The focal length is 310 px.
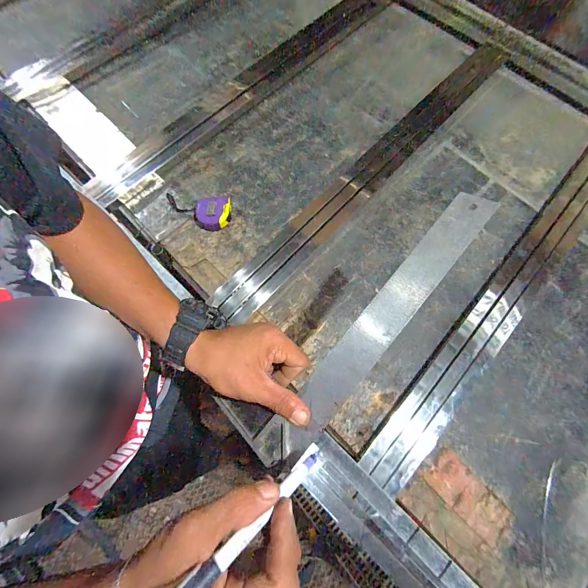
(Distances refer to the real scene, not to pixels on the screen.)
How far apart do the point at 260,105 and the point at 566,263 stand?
81.2cm

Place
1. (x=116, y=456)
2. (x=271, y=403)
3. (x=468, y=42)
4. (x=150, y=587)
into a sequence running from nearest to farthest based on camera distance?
(x=150, y=587) → (x=271, y=403) → (x=116, y=456) → (x=468, y=42)

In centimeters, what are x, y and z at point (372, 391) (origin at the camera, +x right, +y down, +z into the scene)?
(14.6, 18.1, 57.3)

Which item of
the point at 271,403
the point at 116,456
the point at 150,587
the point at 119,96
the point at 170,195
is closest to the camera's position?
the point at 150,587

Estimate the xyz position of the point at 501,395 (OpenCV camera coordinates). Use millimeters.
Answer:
(390, 191, 576)

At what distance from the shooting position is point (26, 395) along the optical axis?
0.221m

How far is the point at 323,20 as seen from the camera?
0.829 metres

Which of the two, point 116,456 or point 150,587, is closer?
point 150,587

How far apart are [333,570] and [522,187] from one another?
4.534 feet

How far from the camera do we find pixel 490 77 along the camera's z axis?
2.785 feet

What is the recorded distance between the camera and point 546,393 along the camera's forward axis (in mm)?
582

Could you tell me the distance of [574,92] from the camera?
0.816m

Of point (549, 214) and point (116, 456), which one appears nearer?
point (116, 456)

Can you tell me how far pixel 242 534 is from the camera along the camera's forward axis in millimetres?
208

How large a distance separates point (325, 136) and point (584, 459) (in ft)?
2.777

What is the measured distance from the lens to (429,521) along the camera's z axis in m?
0.516

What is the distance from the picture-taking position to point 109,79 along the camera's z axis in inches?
31.74

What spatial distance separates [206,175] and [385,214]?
429 mm

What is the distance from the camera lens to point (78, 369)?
0.257 metres

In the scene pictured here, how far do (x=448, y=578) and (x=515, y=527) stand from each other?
1.415 ft

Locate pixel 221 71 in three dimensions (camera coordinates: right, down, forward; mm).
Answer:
(-197, -608, 838)

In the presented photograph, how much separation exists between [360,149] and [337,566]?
1.392 meters

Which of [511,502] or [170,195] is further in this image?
[170,195]
